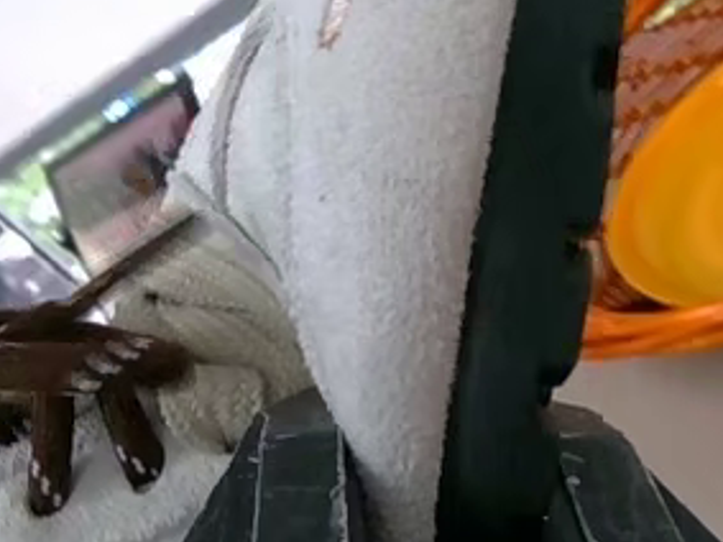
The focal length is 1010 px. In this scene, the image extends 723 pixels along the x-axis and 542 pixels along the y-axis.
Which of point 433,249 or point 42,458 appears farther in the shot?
point 42,458

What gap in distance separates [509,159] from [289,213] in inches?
0.70

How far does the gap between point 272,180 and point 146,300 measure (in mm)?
33

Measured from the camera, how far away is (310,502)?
6.7 cm

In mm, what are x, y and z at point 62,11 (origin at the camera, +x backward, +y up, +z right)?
(-1065, 265, -307)

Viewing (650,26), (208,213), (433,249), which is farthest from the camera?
(650,26)

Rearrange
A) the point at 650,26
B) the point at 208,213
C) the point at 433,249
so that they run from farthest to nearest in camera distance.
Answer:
the point at 650,26
the point at 208,213
the point at 433,249

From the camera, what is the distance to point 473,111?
7.5cm

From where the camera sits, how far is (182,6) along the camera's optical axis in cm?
103.6

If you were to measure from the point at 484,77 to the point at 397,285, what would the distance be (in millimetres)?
16

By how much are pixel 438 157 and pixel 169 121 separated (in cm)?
93.8

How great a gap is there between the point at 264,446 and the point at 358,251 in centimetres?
1.7

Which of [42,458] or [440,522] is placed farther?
[42,458]

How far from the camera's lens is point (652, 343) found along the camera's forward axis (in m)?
0.330

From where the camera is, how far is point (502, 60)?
0.250 ft

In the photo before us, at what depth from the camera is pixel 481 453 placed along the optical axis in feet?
0.236

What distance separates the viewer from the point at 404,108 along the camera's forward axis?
76 millimetres

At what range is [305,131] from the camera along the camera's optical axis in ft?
0.261

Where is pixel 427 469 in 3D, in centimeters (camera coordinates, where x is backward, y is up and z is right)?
(-7.3, -1.4, 0.5)

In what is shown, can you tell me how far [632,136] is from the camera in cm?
48.9

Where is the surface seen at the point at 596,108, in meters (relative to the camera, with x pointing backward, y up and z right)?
(-0.078, 0.012, 0.018)
